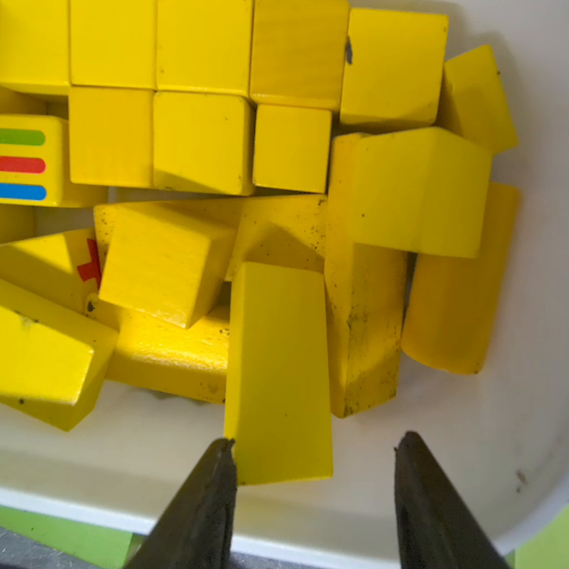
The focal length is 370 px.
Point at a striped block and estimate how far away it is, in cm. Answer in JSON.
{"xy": [11, 164], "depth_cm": 12.7}
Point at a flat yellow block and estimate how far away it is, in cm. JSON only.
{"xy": [276, 372], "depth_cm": 10.8}
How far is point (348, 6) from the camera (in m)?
0.12
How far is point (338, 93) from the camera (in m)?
0.12
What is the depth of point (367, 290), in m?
0.12
